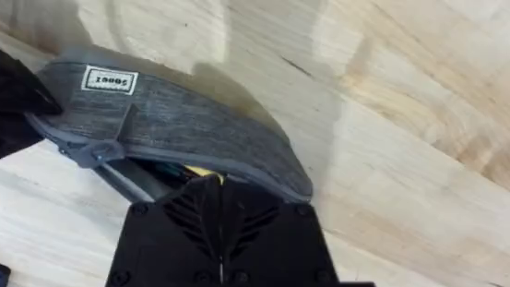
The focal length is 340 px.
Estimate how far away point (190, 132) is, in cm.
22.2
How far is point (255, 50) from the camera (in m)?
0.267
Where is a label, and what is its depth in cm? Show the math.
Position in the image: (105, 79)
Edges: (84, 77), (134, 84)
Span in pixels = √((134 − 84)² + (84 − 77)²) = 50 px
Physical span ≈ 3.6 cm
Distance from the camera = focal length × physical span ÷ span in pixels = 340 × 3.6 ÷ 50 = 24.5 cm
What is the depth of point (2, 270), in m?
0.411
